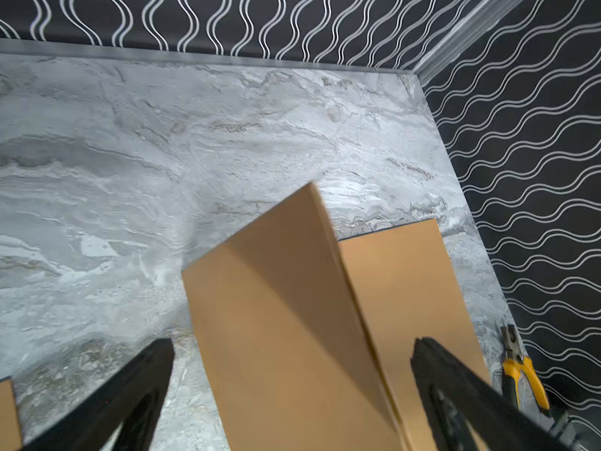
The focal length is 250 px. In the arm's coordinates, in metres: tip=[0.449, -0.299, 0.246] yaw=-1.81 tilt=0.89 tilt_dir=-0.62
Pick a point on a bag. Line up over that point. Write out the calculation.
Bag: pixel (284, 331)
Where the gripper would land: (229, 329)
Gap right in the picture ≈ 0.022 m
Gap up in the picture ≈ 0.002 m
Picture right, in the arm's axes = (cos(yaw), sin(yaw)) = (cos(-1.81), sin(-1.81)) = (-0.237, -0.972)
Picture up, in the arm's axes = (-sin(yaw), cos(yaw)) = (0.972, -0.237)
Move = gap right * picture right + gap up * picture up = 0.022 * (-0.237, -0.972) + 0.002 * (0.972, -0.237) = (-0.003, -0.022) m
Target = tip + move = (0.449, -0.299) + (-0.003, -0.022) = (0.446, -0.321) m
Length of the move = sqrt((-0.003)^2 + (-0.022)^2) = 0.022 m
Lined up to begin with (within 0.02 m)? 0.022 >= 0.02, so no
